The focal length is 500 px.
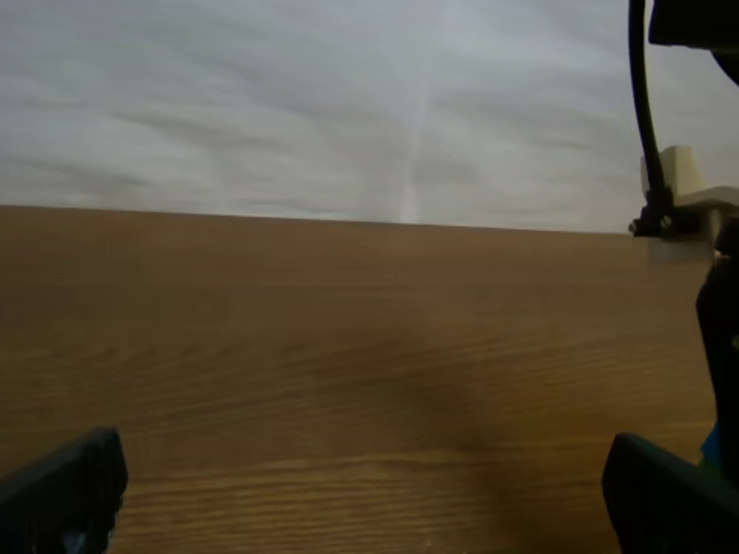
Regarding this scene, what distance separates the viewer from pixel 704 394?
17.89 inches

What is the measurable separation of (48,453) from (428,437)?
0.24 meters

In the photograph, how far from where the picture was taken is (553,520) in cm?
30.8

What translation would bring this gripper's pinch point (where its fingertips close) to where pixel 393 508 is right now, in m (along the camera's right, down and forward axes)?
(0.016, 0.102, 0.201)

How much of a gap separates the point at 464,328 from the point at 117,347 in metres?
0.30

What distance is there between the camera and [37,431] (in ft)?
0.99

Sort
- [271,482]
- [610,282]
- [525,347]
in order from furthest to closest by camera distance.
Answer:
1. [610,282]
2. [525,347]
3. [271,482]

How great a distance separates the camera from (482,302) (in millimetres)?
534

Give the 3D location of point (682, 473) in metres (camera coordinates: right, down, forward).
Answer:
(0.048, 0.030, 0.077)

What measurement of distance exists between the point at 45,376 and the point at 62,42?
0.35 m

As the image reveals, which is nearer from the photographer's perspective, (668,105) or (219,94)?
(219,94)

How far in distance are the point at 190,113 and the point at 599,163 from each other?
0.56 meters

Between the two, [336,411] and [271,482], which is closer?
[271,482]

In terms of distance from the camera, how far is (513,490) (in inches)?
12.76

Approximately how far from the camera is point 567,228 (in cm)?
77.3

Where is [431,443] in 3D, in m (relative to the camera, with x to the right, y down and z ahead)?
(0.043, 0.116, 0.347)

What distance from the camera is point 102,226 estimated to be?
54.2cm

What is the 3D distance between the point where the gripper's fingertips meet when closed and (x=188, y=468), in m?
0.24

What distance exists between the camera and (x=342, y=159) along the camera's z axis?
627 millimetres

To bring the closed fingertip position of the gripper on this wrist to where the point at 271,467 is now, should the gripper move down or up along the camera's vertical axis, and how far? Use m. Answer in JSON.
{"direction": "down", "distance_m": 0.082}

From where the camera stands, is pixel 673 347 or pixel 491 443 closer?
pixel 491 443

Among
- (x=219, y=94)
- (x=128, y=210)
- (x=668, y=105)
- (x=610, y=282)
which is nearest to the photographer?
(x=219, y=94)

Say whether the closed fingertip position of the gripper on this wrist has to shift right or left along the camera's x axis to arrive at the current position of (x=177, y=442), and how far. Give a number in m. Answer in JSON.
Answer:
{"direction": "left", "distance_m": 0.119}

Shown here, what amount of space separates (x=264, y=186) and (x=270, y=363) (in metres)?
0.30

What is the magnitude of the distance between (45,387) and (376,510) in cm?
23.7

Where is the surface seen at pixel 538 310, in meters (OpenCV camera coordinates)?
(0.181, 0.036, 0.540)

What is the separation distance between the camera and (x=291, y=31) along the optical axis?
1.768ft
